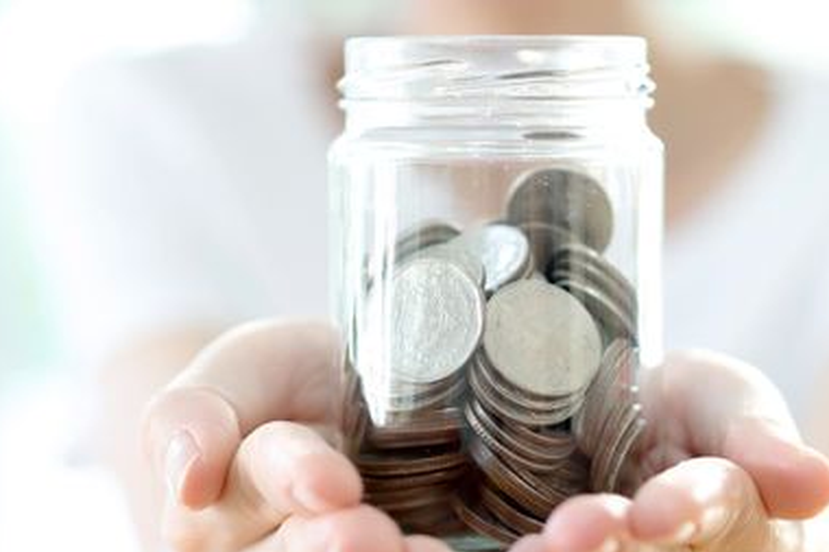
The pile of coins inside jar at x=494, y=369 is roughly 7.0 cm across.
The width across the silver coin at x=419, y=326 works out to 2.7 cm.
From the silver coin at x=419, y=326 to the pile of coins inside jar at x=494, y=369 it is 2.2 cm.
